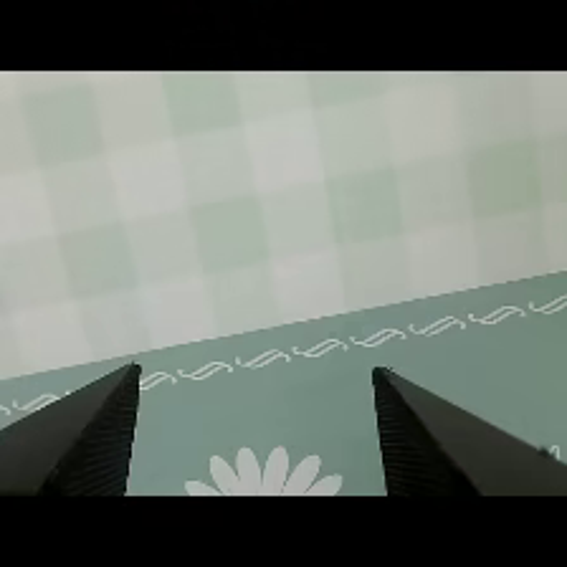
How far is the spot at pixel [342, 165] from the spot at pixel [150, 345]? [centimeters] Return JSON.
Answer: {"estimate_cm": 15.2}
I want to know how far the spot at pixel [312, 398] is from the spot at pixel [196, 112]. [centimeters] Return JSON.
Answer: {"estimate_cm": 17.7}
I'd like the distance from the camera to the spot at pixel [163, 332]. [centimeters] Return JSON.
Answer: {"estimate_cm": 35.8}
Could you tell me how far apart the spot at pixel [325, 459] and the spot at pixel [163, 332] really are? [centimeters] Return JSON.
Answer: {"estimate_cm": 12.4}
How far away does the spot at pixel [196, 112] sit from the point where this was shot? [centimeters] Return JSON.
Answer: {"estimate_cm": 33.5}
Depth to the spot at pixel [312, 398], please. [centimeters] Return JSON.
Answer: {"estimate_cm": 36.2}
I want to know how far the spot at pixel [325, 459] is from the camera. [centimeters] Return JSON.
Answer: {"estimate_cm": 36.9}
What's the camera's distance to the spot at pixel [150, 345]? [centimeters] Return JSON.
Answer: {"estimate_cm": 35.9}
